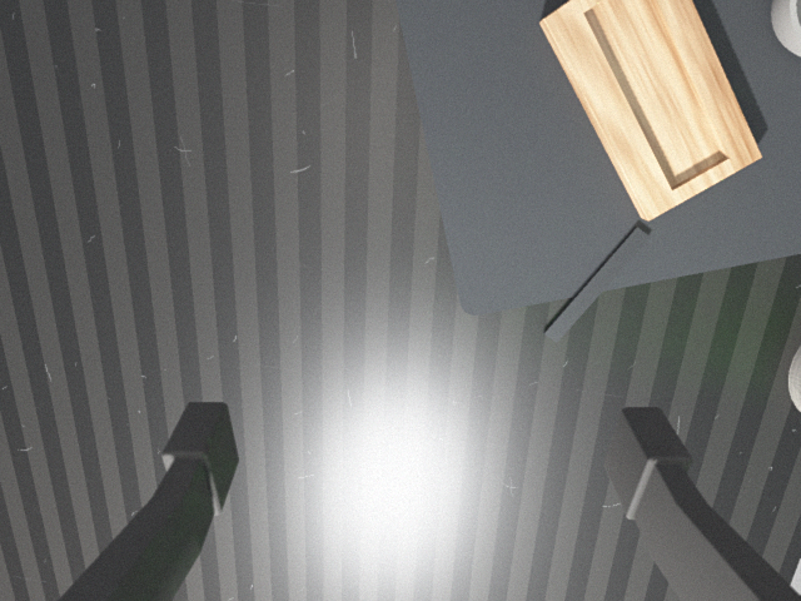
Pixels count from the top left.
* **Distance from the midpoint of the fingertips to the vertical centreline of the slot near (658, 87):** 150mm
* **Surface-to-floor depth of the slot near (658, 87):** 7mm
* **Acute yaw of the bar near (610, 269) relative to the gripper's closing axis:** 57 deg
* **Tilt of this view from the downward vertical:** 19 deg
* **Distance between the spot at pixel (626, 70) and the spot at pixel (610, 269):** 116mm
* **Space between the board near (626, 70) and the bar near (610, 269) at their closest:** 6mm
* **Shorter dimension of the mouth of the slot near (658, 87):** 34mm
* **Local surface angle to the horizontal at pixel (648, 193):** 0 deg
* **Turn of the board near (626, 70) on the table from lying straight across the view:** 57 deg
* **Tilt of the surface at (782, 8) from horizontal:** 83 deg
